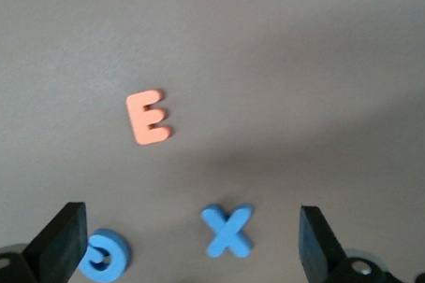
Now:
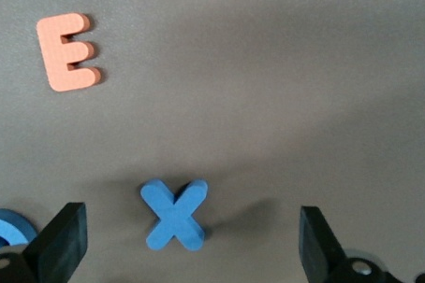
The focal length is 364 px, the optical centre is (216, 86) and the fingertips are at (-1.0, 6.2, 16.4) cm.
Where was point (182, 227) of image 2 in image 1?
[233, 240]
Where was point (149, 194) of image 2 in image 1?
[207, 216]
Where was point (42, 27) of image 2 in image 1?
[130, 101]
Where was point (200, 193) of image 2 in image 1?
[246, 214]
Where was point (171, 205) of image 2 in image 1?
[224, 224]
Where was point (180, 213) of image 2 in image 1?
[230, 229]
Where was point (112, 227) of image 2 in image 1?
[181, 241]
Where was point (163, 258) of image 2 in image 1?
[219, 264]
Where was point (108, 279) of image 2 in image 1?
[179, 281]
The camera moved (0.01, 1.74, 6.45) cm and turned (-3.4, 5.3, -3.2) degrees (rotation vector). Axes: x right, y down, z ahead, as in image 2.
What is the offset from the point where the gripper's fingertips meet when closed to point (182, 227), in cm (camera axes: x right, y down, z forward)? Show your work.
In image 1: (233, 240)
Lens distortion: small, but the point shifts too little to triangulate reliably
Depth ~ 16.4 cm
Right of the camera = (x - centre x) * depth / focal length = (182 - 216) * 16.4 / 364 = -1.5 cm
Down from the camera = (y - centre y) * depth / focal length = (227 - 86) * 16.4 / 364 = 6.4 cm
From the fingertips = (right, down, depth) - fingertips = (-1.5, 6.4, 16.4) - (-1.0, 6.2, 16.4) = (-0.5, 0.2, 0.0) cm
Between the fingers? yes
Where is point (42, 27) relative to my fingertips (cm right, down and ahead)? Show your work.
In image 1: (130, 101)
Lens distortion: small
Corrected for the turn = (130, 101) rotated by (3.4, -5.3, 3.2) degrees = (93, 74)
Disparity in x = 93 - 42 = 51 px
Pixels from centre = 93 - 216 = -123 px
Depth = (focal length * move right - pixels from centre * move ahead) / disparity = (364 * 0.01 - (-123) * 6.45) / 51 = (3.64 - (-793.35)) / 51 = 796.99 / 51 = 15.6 cm
Right of the camera = (x - centre x) * depth / focal length = (42 - 216) * 15.6 / 364 = -7.5 cm
Down from the camera = (y - centre y) * depth / focal length = (27 - 86) * 15.6 / 364 = -2.5 cm
From the fingertips = (right, down, depth) - fingertips = (-7.5, -2.5, 15.6) - (-1.0, 6.2, 16.4) = (-6.5, -8.7, -0.8) cm
Between the fingers? no
